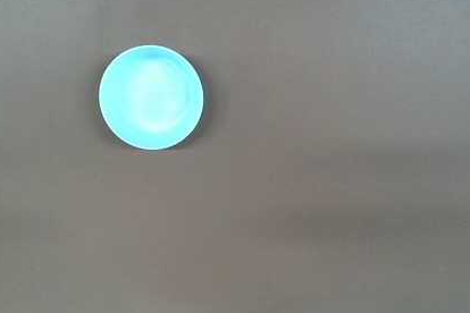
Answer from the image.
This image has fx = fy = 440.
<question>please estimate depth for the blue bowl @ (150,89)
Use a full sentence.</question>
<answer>Along the camera's viewing axis, the blue bowl @ (150,89) is 543mm out.</answer>
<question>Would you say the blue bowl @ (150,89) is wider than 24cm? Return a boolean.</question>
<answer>False</answer>
